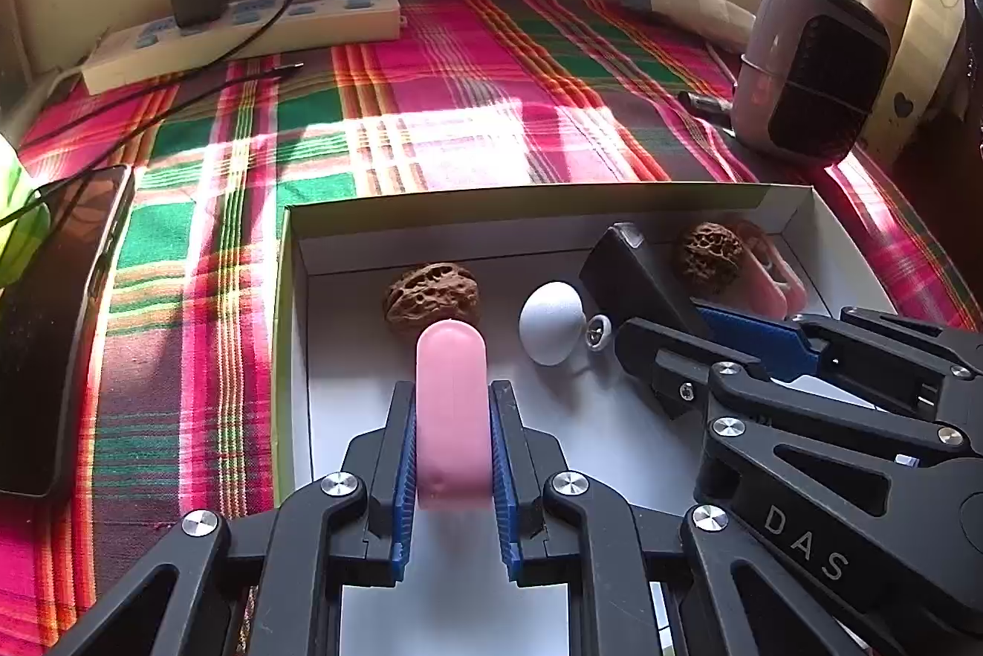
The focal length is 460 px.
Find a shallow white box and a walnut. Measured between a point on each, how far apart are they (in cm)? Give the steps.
Shallow white box: pixel (526, 207), depth ~ 15.5 cm
Walnut: pixel (432, 292), depth ~ 13.3 cm
Offset in the image plane ~ 4.2 cm
Depth offset = 15.5 - 13.3 = 2.2 cm
Total distance = sqrt(offset in the image plane**2 + depth offset**2) = sqrt(4.2**2 + 2.2**2) = 4.7 cm
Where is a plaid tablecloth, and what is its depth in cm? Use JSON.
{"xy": [452, 129], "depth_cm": 22.5}
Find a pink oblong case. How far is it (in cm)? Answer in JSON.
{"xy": [450, 405], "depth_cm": 10.4}
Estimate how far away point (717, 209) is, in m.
0.172
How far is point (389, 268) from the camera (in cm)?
16.3
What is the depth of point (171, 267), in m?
0.160
